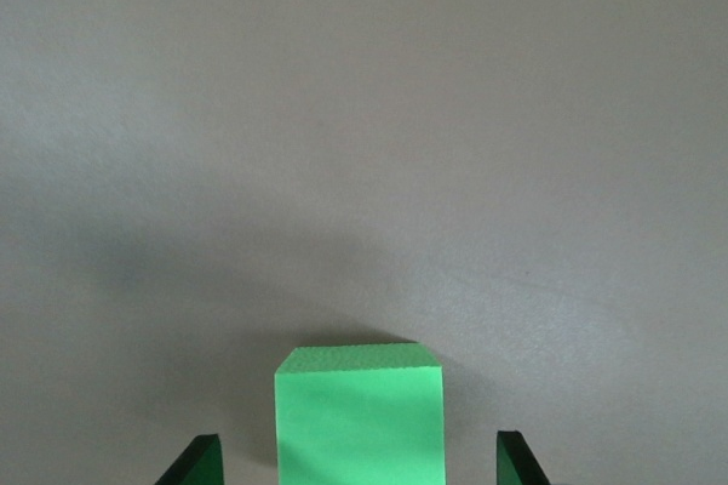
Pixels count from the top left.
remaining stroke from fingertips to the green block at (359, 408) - 0.6 cm
